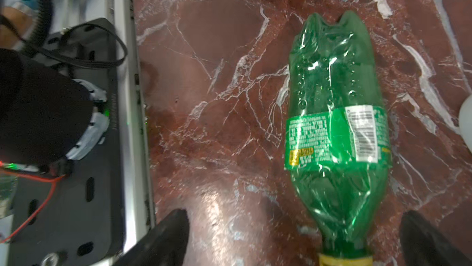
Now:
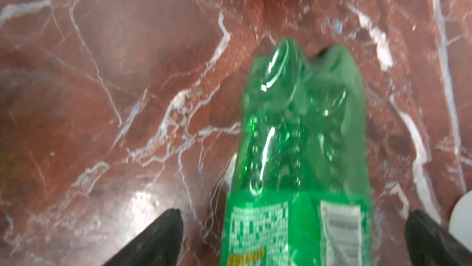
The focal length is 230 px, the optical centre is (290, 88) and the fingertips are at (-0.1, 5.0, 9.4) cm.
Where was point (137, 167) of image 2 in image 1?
[223, 102]
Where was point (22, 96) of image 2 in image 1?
[159, 73]
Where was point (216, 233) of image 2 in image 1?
[275, 135]
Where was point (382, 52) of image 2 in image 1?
[382, 6]
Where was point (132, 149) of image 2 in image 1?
[218, 92]
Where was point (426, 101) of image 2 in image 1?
[425, 33]
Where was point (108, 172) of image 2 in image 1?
[207, 106]
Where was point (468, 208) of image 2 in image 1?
out of view
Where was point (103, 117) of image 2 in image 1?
[200, 77]
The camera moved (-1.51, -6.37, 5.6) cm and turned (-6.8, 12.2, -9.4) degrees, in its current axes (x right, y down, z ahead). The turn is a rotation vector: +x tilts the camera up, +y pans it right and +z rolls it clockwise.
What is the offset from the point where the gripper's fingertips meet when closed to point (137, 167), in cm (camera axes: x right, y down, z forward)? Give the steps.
Same point in image 1: (223, 102)
Lens distortion: small
Corrected for the turn = (223, 102) rotated by (6.8, -12.2, 9.4) degrees = (166, 58)
Shift in y = 58 - 167 = -109 px
Pixels from centre = 58 - 88 = -30 px
Depth = (focal length * move down - pixels from centre * move ahead) / shift = (230 * (-6.37) - (-30) * 5.6) / (-109) = (-1465.1 - (-168)) / (-109) = -1297.1 / (-109) = 11.9 cm
Right of the camera: about -7.9 cm
Down from the camera: about 3.8 cm
From the fingertips = (right, down, depth) - fingertips = (-7.9, 3.8, 11.9) - (-0.1, 5.0, 9.4) = (-7.8, -1.2, 2.5) cm
Between the fingers? no
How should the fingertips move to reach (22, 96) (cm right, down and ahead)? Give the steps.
Same point in image 1: (159, 73)
Lens distortion: small
Corrected for the turn = (159, 73) rotated by (6.8, -12.2, 9.4) degrees = (88, 10)
Shift in y = 10 - 96 = -86 px
Pixels from centre = 10 - 88 = -78 px
Depth = (focal length * move down - pixels from centre * move ahead) / shift = (230 * (-6.37) - (-78) * 5.6) / (-86) = (-1465.1 - (-436.8)) / (-86) = -1028.3 / (-86) = 12.0 cm
Right of the camera = (x - centre x) * depth / focal length = (22 - 290) * 12.0 / 230 = -14.0 cm
Down from the camera = (y - centre y) * depth / focal length = (96 - 88) * 12.0 / 230 = 0.4 cm
From the fingertips = (right, down, depth) - fingertips = (-14.0, 0.4, 12.0) - (-0.1, 5.0, 9.4) = (-13.9, -4.6, 2.6) cm
Between the fingers? no
